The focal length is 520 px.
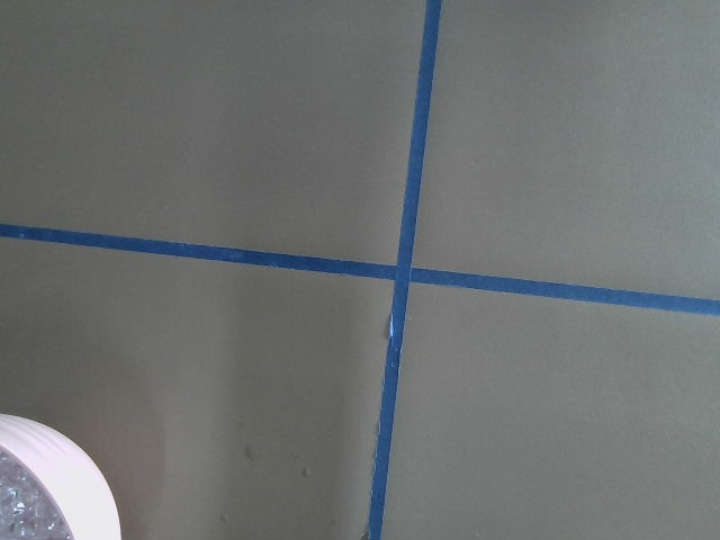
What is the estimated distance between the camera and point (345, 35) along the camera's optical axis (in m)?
0.365

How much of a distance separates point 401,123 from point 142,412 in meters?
0.283

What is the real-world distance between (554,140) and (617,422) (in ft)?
0.643

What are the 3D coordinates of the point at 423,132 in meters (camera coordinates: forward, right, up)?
(0.361, 0.043, 0.095)

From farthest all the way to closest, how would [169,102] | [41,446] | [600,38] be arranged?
1. [169,102]
2. [600,38]
3. [41,446]

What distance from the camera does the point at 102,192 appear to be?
386 mm

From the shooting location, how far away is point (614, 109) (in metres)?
0.348

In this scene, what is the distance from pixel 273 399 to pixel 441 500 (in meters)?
0.138

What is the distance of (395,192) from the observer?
0.364 m

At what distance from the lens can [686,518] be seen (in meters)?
0.349

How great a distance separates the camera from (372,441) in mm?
369

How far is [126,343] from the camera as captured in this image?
0.387 m

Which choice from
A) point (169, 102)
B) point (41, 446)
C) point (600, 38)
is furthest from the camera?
point (169, 102)

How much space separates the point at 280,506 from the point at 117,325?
0.179 metres

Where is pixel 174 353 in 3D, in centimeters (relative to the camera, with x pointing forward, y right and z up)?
(38.3, -13.7, -6.3)

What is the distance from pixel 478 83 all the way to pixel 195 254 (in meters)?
0.234

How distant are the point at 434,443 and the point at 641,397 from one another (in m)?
0.143

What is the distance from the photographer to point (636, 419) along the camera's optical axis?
351 mm

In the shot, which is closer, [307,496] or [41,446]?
[41,446]

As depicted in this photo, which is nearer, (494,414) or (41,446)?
(41,446)

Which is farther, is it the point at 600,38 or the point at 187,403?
the point at 187,403

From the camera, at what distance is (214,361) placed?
0.380 metres

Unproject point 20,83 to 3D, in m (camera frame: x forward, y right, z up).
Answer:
(0.391, -0.257, 0.140)
